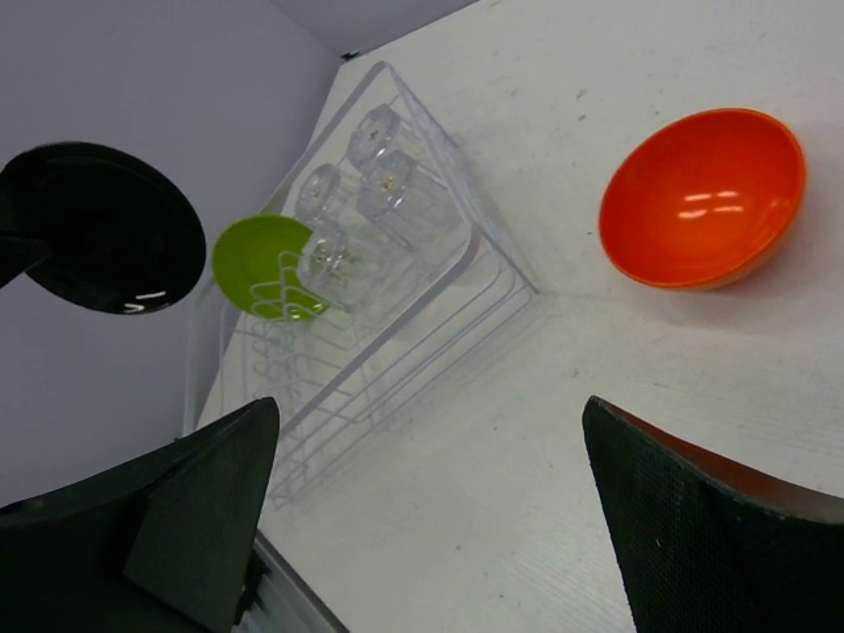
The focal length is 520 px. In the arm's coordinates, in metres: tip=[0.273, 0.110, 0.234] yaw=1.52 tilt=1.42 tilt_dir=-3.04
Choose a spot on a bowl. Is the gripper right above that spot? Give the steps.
Bowl: pixel (702, 203)
Going straight down, the gripper lands at: (705, 488)
Gap right in the picture ≈ 0.045 m
Gap up in the picture ≈ 0.162 m
Picture right, in the arm's axes = (cos(yaw), sin(yaw)) = (cos(1.52), sin(1.52)) = (0.051, 0.999)
Picture up, in the arm's axes = (-sin(yaw), cos(yaw)) = (-0.999, 0.051)
Move = gap right · picture right + gap up · picture up = 0.045 · (0.051, 0.999) + 0.162 · (-0.999, 0.051) = (-0.160, 0.053) m
Target = tip + move = (0.273, 0.110) + (-0.160, 0.053) = (0.113, 0.163) m
Length of the move = √((-0.160)² + 0.053²) = 0.169 m
Lined up (within 0.02 m)? 0.169 ≥ 0.02, so no
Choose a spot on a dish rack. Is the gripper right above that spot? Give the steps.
Dish rack: pixel (371, 381)
Going straight down, the gripper lands at: (705, 488)
Gap right in the picture ≈ -0.299 m
Gap up in the picture ≈ 0.143 m
Picture right, in the arm's axes = (cos(yaw), sin(yaw)) = (cos(1.52), sin(1.52)) = (0.051, 0.999)
Picture up, in the arm's axes = (-sin(yaw), cos(yaw)) = (-0.999, 0.051)
Move = gap right · picture right + gap up · picture up = -0.299 · (0.051, 0.999) + 0.143 · (-0.999, 0.051) = (-0.158, -0.291) m
Target = tip + move = (0.273, 0.110) + (-0.158, -0.291) = (0.115, -0.181) m
Length of the move = √((-0.158)² + (-0.291)²) = 0.331 m
Lined up (within 0.02 m)? 0.331 ≥ 0.02, so no
